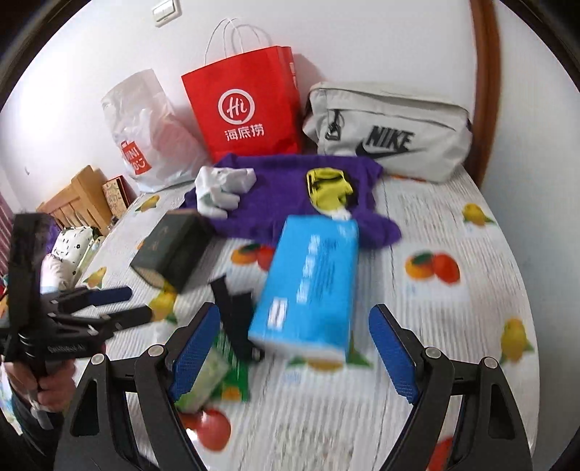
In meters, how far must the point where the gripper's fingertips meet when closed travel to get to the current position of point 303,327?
0.06

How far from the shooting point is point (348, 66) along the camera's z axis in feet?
1.28

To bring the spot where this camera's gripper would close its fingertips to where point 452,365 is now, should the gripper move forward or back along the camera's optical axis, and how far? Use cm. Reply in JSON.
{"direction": "back", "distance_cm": 7.2}

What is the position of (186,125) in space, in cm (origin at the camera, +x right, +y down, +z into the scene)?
(-31.9, -35.5, 53.2)

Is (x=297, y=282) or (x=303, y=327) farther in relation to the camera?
(x=297, y=282)

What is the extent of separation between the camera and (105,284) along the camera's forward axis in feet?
1.08

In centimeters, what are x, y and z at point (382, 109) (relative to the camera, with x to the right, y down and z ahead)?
(16.6, -25.8, 34.0)

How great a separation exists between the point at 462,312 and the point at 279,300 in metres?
0.22

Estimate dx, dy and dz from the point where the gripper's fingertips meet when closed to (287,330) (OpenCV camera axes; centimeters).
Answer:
(-0.7, 3.5, 5.3)

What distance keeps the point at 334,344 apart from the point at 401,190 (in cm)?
32.1

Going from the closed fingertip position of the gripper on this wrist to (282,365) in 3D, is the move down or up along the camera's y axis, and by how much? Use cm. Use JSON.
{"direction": "down", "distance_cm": 8.8}

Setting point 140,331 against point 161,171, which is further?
point 161,171

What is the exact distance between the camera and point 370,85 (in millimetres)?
340

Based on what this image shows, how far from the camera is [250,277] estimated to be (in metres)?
0.30

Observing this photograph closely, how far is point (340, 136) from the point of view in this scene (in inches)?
15.38

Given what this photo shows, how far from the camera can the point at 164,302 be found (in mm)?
288

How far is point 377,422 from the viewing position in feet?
0.50

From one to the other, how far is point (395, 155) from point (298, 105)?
25.4cm

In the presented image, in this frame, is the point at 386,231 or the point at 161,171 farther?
the point at 161,171

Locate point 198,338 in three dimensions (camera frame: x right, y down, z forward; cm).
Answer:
(-4.1, 3.9, 8.3)

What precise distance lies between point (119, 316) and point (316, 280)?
0.598 feet

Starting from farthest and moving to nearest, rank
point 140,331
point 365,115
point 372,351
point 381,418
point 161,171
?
point 161,171
point 365,115
point 140,331
point 372,351
point 381,418

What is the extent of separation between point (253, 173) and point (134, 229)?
12.55 inches

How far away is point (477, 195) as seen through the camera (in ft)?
1.12

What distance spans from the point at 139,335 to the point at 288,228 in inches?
10.55

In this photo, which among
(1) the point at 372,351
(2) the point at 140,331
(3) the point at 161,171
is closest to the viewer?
(1) the point at 372,351

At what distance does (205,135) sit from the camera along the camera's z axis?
1.532 feet
